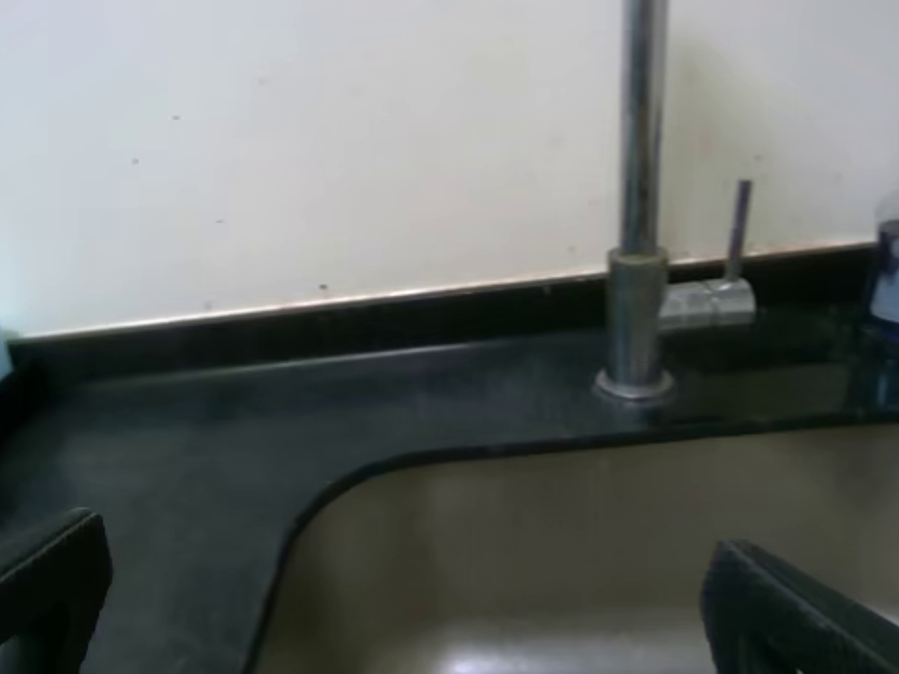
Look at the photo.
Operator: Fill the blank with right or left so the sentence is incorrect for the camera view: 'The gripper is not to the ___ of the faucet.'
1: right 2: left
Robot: 2
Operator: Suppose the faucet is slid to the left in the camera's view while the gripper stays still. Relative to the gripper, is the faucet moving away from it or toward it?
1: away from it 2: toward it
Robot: 2
